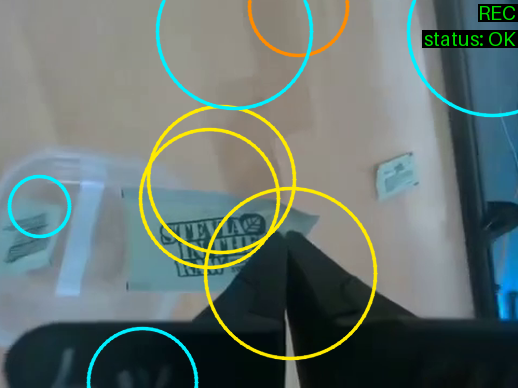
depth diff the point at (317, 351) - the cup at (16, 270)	-4.2 inches.
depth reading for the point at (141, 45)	8.2 inches.
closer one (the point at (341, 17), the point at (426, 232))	The point at (341, 17).
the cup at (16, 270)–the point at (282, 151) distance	7.2 inches.
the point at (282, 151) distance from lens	10.5 inches.
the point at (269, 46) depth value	10.1 inches.
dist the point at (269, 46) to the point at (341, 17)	3.3 inches.
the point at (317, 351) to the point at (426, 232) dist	13.4 inches.
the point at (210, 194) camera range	9.2 inches.
